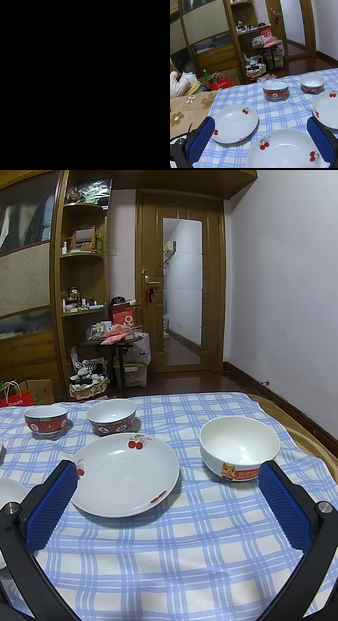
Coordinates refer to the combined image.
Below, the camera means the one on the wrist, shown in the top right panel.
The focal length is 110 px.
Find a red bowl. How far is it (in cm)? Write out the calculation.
Pixel: (275, 91)
Endpoints: (263, 90), (288, 90)
Size in the image = 288 - 263 = 25 px
True size ≈ 10.0 cm
Distance = focal length × true size / size in the image = 110 × 10.0 / 25 = 44.0 cm
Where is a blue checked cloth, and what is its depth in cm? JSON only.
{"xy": [280, 114], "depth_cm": 37.9}
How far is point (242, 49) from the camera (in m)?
1.514
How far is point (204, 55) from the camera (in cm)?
143.4
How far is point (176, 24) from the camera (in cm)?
105.0
